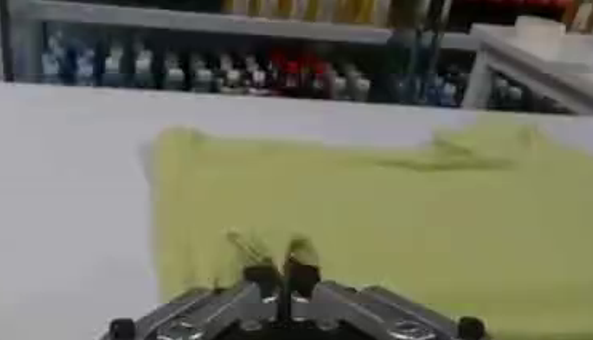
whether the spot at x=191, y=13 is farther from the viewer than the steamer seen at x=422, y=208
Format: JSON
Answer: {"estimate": null}
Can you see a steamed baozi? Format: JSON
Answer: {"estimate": false}
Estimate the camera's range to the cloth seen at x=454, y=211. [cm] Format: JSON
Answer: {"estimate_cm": 43.6}
